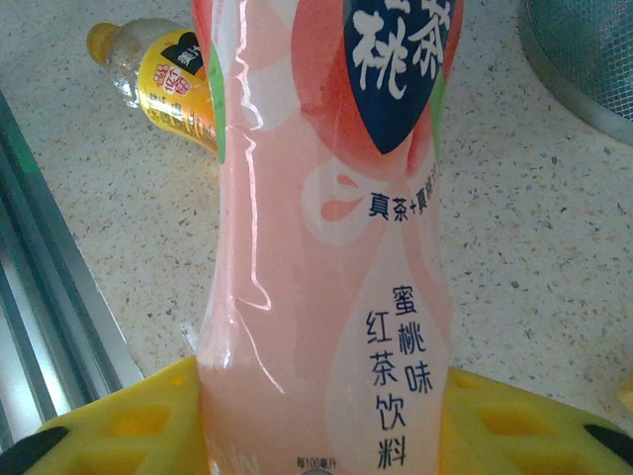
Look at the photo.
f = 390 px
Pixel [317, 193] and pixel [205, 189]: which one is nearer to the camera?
pixel [317, 193]
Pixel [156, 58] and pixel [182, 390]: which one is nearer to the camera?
pixel [182, 390]
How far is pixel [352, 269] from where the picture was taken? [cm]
7.5
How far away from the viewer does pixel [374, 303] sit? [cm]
7.4
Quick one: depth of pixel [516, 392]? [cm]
7.5
